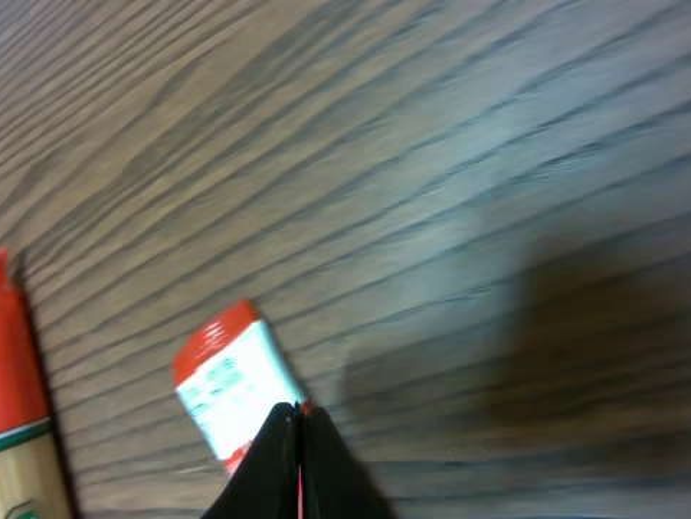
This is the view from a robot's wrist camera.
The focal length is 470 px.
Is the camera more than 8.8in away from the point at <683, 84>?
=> No.
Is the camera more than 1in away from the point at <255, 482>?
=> Yes.
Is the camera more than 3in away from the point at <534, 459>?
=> Yes.
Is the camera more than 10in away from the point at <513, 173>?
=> No.
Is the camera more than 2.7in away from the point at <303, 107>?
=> Yes.
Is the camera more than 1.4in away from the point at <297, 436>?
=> Yes.
